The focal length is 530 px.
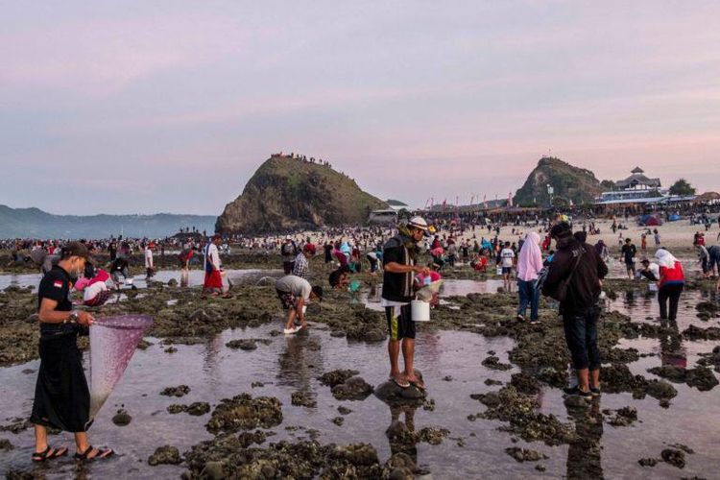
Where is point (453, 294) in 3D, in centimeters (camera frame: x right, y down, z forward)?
(365, 211, 2070)

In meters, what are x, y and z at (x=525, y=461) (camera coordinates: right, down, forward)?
(1.66, 2.22, 5.33)

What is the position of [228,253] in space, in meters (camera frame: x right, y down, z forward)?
(-15.31, 1.61, 61.62)

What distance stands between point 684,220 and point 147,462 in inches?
2987

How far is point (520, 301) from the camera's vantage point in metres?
12.8

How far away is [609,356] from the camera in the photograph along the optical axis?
30.9 ft

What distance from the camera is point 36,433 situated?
17.9 feet

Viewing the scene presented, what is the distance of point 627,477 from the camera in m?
4.89

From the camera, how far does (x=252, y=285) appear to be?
2423 centimetres

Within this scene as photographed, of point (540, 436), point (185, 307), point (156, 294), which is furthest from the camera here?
point (156, 294)

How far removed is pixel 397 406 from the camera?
23.1 ft

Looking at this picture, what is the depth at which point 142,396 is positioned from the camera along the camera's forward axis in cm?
763

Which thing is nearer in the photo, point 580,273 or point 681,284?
point 580,273

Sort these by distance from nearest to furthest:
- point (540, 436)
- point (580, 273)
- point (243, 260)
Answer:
point (540, 436), point (580, 273), point (243, 260)

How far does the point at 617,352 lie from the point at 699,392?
209 cm

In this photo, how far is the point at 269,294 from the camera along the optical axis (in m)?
20.1

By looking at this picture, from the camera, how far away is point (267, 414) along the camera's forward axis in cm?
665

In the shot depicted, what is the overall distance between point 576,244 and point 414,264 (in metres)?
2.30

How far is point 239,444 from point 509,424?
10.3ft

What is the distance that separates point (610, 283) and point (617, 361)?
47.7 feet

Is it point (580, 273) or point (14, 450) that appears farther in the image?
point (580, 273)

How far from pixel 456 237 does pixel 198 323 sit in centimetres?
5371

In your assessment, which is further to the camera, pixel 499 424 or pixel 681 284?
pixel 681 284
